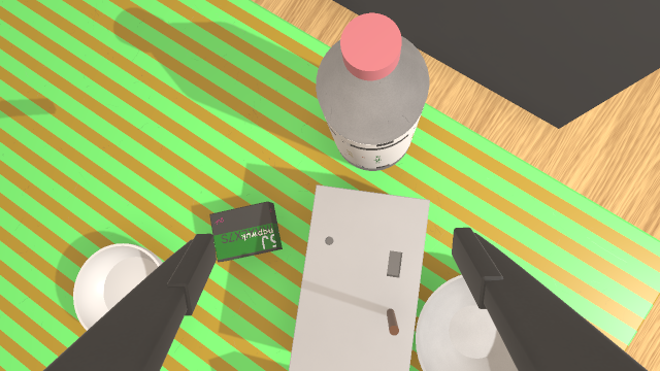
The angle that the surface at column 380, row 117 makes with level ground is 60 degrees.
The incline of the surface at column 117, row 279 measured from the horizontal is 0 degrees.
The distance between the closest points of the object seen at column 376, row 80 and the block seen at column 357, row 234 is 1 inch.
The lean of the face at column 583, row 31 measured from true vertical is 0 degrees.
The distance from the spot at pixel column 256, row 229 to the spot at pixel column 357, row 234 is 4 inches.
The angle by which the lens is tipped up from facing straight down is 9 degrees.
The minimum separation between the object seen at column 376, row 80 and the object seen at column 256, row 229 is 3 inches.
